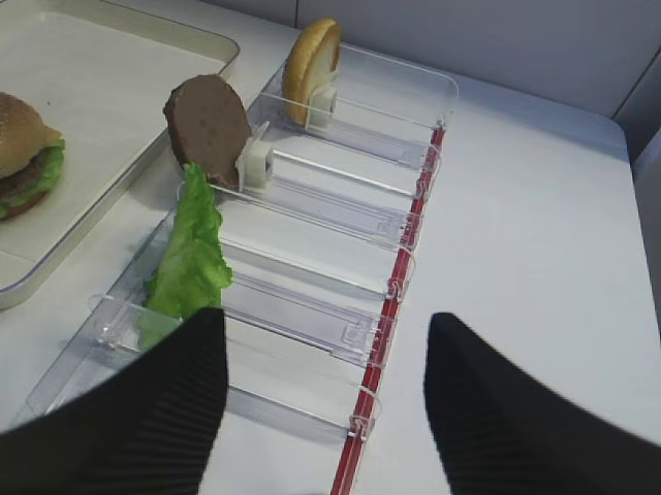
Tell me how far into the scene the spot at pixel 438,138 sits, measured from the camera.
51.8 centimetres
Tell me how far into the scene the spot at pixel 275,78 sits, measured from the camera.
51.1 centimetres
Tell me how far into the scene the spot at pixel 604,259 sits, measured from the camera.
43.5 centimetres
Tell me how far into the scene the spot at pixel 108,449 sits, measured from the camera.
6.1 centimetres
Tell me how far into the scene the spot at pixel 179,406 sits, measured from the camera.
8.8 centimetres
Tell me how far into the scene the spot at pixel 271,75 sits, measured from the camera.
55.1 centimetres
distance from camera to the spot at pixel 478,190?
47.3 centimetres
